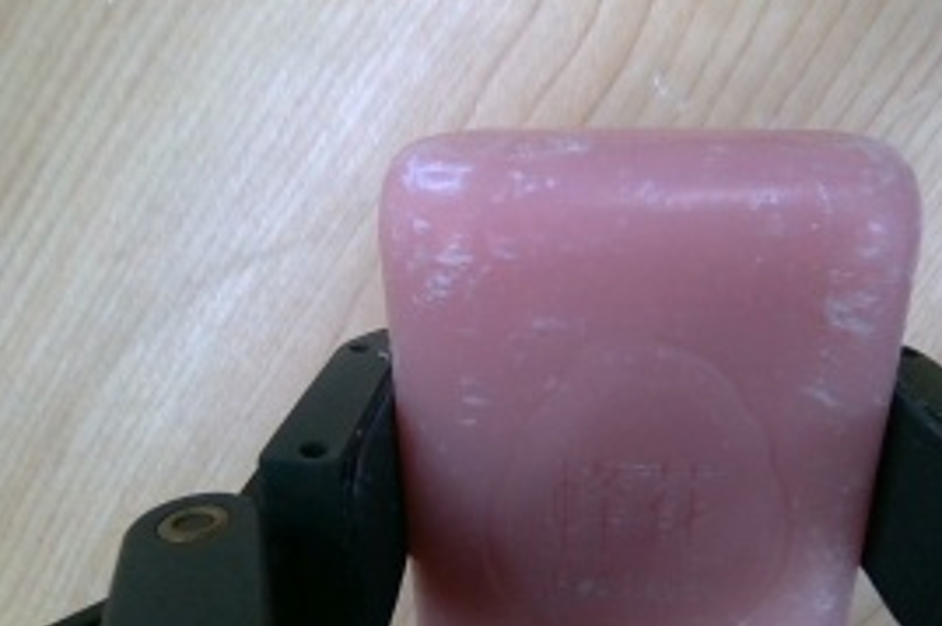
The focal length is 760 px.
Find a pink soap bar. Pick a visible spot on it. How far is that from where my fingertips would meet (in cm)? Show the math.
Where the fingertips would meet: pixel (614, 388), depth ≈ 11.2 cm
Pink soap bar: pixel (646, 278), depth ≈ 7.0 cm
Forward = object depth - fingertip depth = 7.0 - 11.2 = -4.2 cm
Right of the fingertips ≈ -0.1 cm
Down from the fingertips ≈ -1.1 cm
Straight-line distance = sqrt(forward^2 + right^2 + down^2) = sqrt((-4.2)^2 + (-0.1)^2 + (-1.1)^2) = 4.3 cm
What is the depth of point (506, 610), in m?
0.08
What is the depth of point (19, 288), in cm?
14.4
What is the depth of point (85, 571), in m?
0.16
